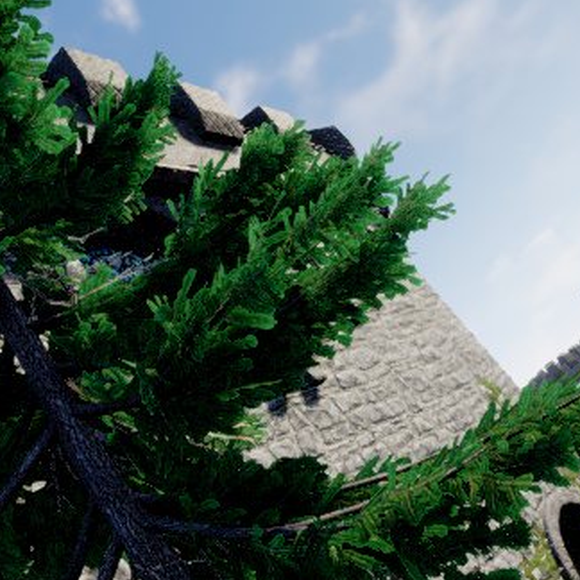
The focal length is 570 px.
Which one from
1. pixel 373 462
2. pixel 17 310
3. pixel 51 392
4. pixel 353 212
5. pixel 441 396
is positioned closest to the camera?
pixel 353 212

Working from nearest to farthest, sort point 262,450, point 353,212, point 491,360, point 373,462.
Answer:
point 353,212 < point 373,462 < point 262,450 < point 491,360

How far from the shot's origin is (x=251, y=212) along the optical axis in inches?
141

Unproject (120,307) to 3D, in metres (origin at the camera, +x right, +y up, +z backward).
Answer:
(-1.02, -0.11, -3.64)

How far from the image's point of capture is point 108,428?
399 centimetres

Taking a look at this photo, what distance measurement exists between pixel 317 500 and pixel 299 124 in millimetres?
2289

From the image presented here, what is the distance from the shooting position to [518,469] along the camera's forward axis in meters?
1.83

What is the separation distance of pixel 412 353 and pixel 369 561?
1163cm

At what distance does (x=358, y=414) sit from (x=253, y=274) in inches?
362

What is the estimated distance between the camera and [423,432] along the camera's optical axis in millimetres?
11551

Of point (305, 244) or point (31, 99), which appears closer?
point (305, 244)

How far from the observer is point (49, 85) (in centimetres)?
1243

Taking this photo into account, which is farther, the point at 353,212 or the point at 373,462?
the point at 373,462

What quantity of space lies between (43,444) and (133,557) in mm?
829

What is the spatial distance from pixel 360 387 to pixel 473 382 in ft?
14.4

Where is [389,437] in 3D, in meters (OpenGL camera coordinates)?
(1.95, -2.85, -10.82)

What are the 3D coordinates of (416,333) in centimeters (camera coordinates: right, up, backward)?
(331, -115, -1452)

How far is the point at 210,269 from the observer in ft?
11.5

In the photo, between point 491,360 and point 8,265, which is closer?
point 8,265

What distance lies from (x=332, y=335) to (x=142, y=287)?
49.3 inches

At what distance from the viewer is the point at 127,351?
11.2ft

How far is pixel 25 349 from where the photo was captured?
143 inches

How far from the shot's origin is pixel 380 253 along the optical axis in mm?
2556
